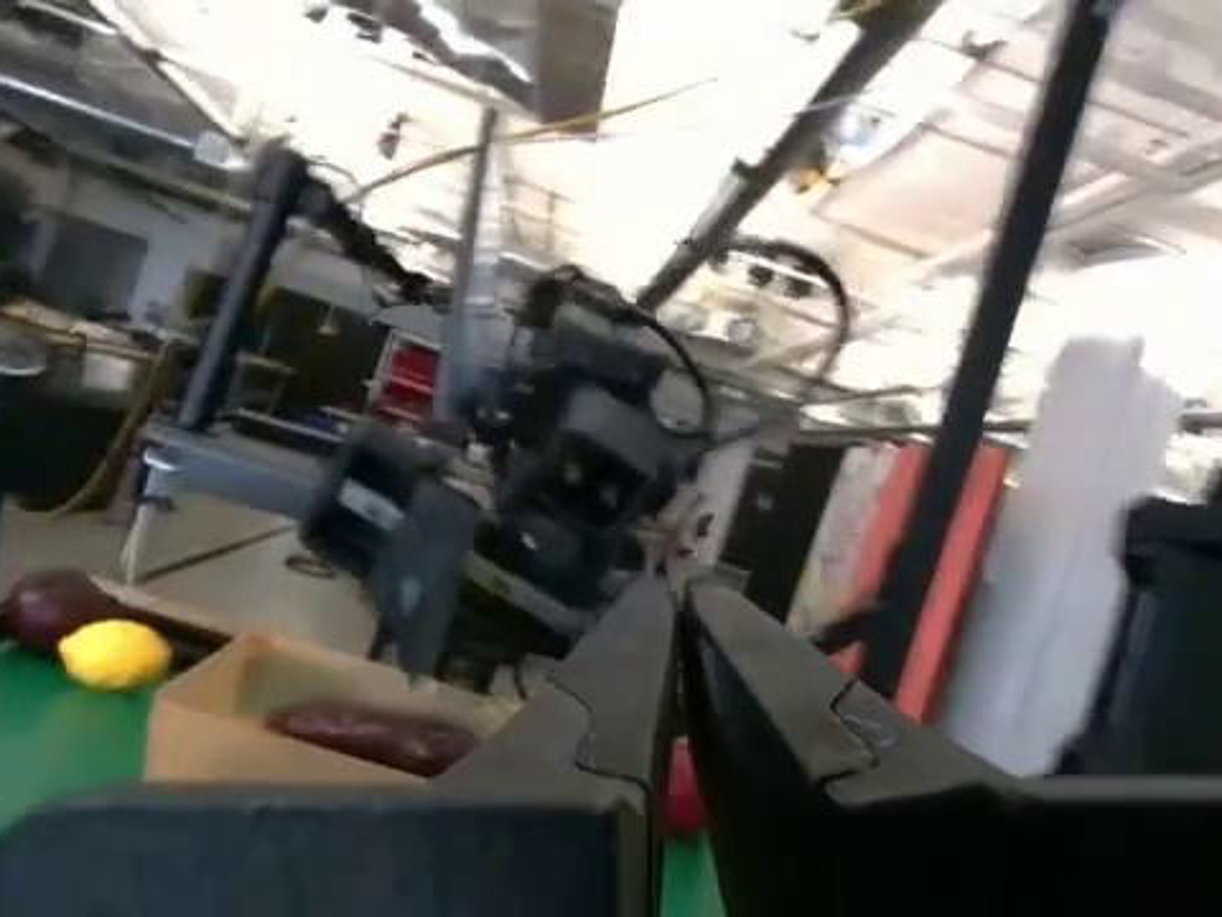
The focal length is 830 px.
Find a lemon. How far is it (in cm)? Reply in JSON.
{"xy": [118, 653], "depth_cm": 61.1}
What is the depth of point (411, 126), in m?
4.361
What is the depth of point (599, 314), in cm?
40.5
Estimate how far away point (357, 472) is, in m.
0.343
